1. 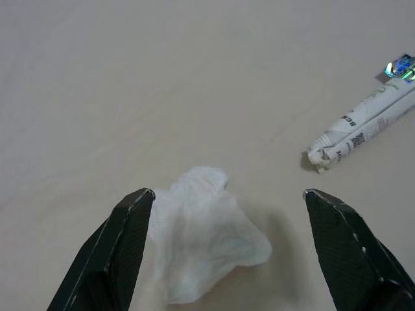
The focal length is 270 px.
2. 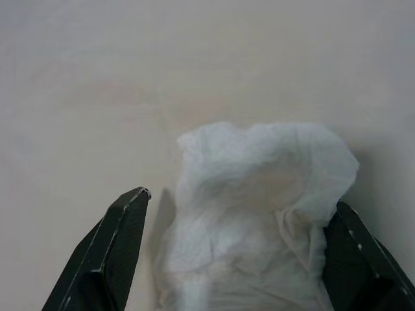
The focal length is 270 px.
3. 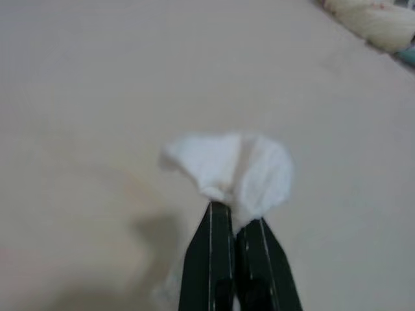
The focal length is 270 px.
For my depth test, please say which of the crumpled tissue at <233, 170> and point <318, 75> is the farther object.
Point <318, 75>
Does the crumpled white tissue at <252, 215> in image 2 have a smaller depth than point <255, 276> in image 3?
Nope
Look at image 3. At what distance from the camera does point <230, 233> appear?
Roughly 7.8 cm
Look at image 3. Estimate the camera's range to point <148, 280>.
Roughly 16.4 cm
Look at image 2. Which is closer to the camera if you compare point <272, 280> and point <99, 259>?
Point <99, 259>
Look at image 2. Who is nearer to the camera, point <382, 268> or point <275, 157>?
Point <382, 268>
